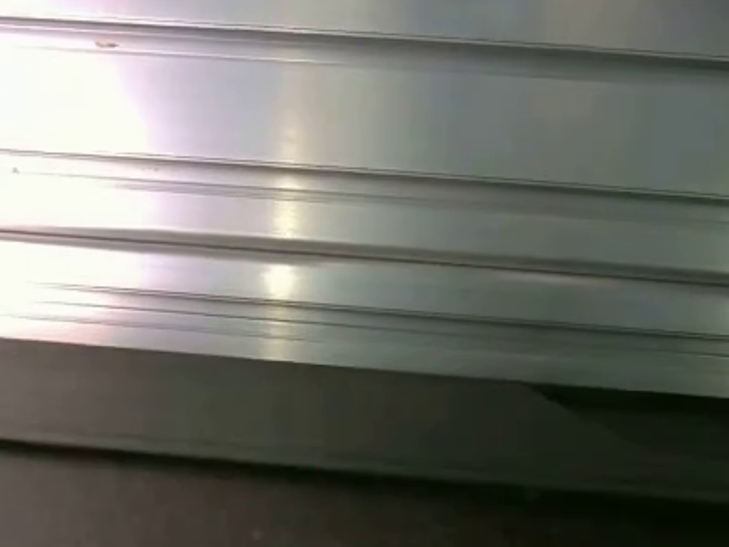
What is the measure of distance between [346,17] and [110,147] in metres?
0.080

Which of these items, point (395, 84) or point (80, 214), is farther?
point (80, 214)

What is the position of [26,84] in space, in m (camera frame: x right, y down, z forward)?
(-0.100, -0.056, 0.236)

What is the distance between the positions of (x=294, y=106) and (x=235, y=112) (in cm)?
1.8

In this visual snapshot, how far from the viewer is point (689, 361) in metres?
0.221

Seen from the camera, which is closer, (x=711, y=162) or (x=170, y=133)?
(x=711, y=162)

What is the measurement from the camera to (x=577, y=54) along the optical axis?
21.2 centimetres

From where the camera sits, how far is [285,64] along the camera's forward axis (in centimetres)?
22.4

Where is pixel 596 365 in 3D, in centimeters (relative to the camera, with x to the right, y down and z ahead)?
(7.3, 2.9, 22.5)

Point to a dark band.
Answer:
(443, 536)

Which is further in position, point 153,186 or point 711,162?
point 153,186

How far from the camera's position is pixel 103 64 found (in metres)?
0.233

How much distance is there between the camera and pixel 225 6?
8.96 inches

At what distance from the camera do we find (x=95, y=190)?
0.238 metres

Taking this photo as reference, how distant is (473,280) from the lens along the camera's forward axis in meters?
0.226

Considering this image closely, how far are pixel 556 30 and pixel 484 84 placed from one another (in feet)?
0.084

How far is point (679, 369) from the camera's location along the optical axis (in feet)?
0.726

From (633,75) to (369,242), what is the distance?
9.1 centimetres
